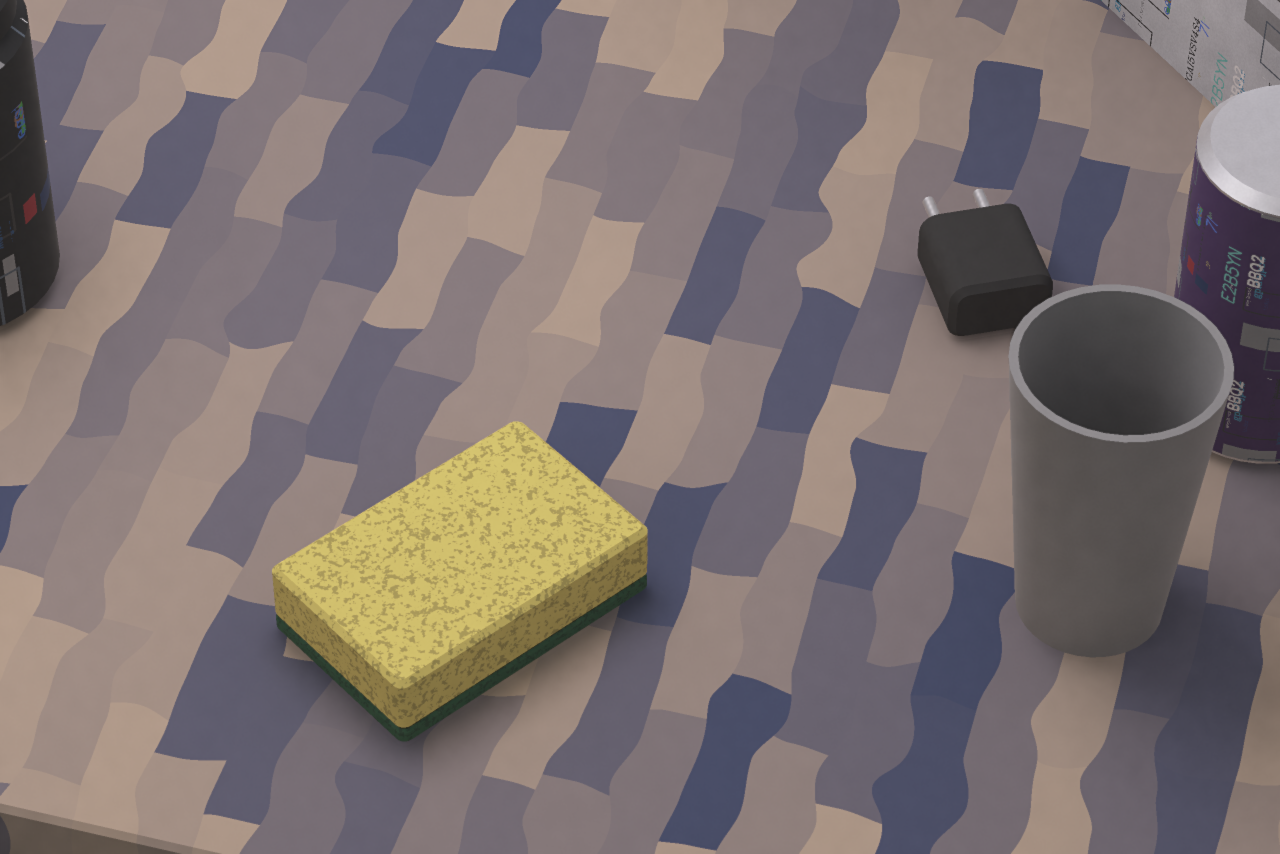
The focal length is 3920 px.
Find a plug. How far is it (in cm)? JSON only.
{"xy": [982, 266], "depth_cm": 138.6}
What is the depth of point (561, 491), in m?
1.302
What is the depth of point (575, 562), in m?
1.280
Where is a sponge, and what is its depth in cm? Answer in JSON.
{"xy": [460, 579], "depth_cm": 127.4}
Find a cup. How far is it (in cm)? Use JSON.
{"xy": [1104, 486], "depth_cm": 122.2}
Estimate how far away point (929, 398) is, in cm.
137.5
